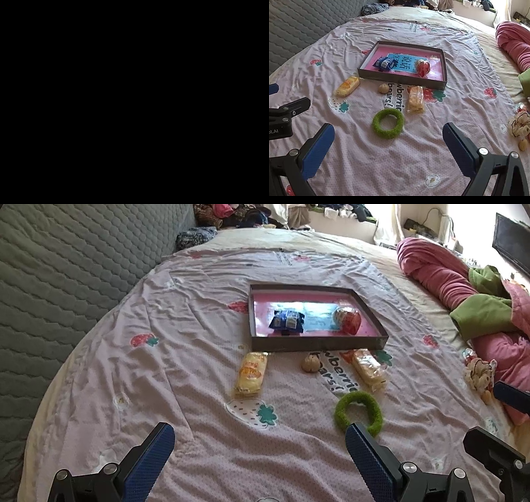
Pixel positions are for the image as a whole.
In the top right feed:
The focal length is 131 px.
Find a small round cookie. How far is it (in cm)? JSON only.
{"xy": [383, 88], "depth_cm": 39.4}
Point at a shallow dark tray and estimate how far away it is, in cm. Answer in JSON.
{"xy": [401, 80], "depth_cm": 42.3}
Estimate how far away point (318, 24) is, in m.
0.748
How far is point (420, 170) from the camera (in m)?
0.216
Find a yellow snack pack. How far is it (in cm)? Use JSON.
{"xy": [347, 87], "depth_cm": 37.9}
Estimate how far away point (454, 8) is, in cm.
213.3
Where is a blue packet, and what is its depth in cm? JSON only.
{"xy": [383, 63], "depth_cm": 46.1}
